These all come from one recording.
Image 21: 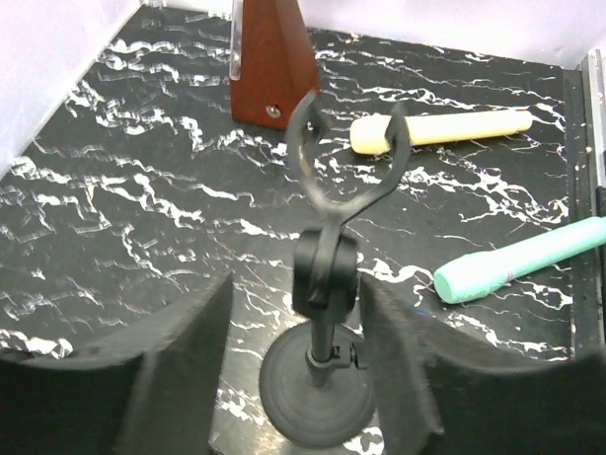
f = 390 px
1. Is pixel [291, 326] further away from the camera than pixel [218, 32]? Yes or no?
no
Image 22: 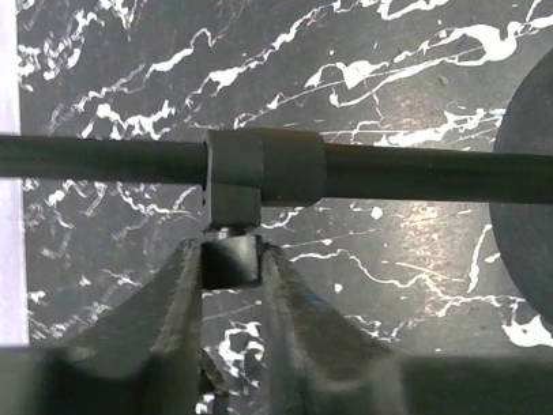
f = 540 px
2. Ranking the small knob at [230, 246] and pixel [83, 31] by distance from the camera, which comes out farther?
pixel [83, 31]
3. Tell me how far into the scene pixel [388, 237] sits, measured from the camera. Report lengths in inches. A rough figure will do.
11 inches
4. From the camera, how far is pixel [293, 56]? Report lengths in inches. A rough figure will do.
13 inches
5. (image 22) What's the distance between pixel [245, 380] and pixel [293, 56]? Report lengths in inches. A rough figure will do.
8 inches
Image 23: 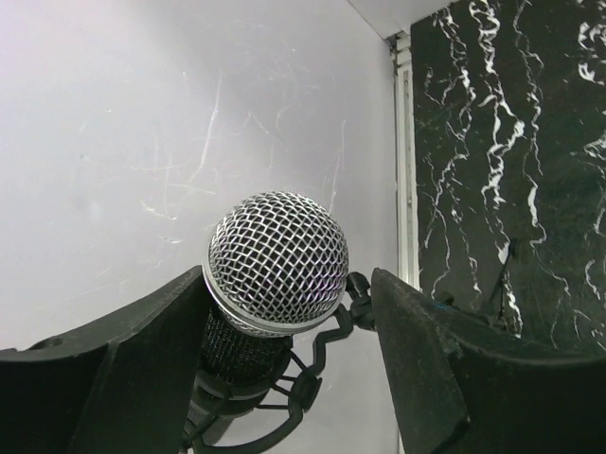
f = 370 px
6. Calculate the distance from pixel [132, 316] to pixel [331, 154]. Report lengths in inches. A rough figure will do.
17 inches
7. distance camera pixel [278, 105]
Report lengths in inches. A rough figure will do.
17 inches
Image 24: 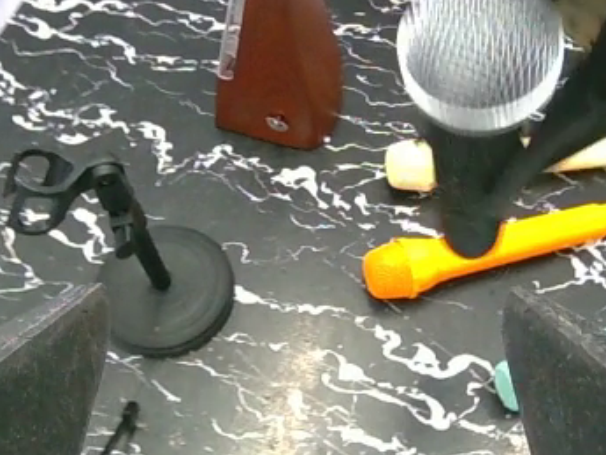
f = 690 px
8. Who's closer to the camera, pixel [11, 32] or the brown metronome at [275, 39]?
the brown metronome at [275, 39]
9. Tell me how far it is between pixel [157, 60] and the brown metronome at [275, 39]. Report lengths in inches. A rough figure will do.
8 inches
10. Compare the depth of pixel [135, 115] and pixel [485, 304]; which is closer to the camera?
pixel [485, 304]
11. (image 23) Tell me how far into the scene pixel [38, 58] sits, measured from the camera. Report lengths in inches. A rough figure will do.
10 inches
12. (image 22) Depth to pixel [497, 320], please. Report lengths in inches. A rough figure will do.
10 inches
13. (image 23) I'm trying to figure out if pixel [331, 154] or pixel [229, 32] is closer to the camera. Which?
pixel [229, 32]
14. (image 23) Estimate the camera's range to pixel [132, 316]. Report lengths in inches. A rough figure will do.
4 inches
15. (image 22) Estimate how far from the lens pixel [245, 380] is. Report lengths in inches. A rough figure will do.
14 inches
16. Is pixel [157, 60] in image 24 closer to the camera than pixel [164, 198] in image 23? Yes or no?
no
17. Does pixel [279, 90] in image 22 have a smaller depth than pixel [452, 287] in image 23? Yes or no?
yes
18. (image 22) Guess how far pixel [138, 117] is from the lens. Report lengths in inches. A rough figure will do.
18 inches
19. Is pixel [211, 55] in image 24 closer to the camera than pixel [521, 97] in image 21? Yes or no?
no
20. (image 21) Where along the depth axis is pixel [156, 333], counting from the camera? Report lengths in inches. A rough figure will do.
3 inches
